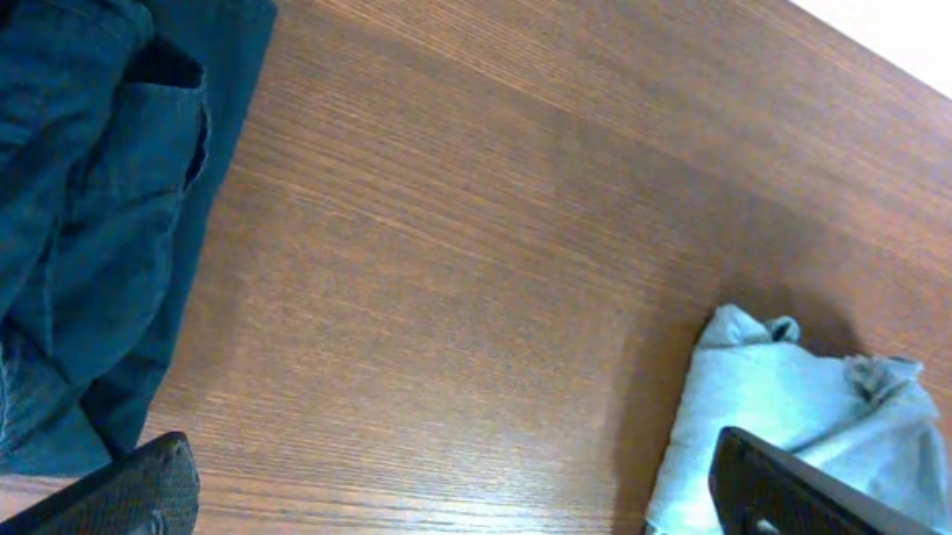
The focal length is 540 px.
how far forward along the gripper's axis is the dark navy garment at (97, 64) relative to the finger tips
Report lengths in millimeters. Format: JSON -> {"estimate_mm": 115}
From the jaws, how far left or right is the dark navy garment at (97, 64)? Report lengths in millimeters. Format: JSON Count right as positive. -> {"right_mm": -119}
